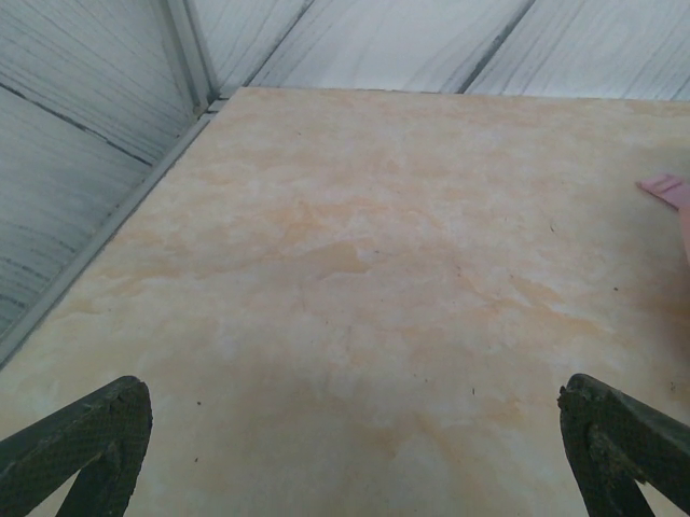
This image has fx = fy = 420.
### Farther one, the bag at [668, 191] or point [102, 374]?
The bag at [668, 191] is the farther one.

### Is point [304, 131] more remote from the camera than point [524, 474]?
Yes

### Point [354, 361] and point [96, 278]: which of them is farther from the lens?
Point [96, 278], by depth.

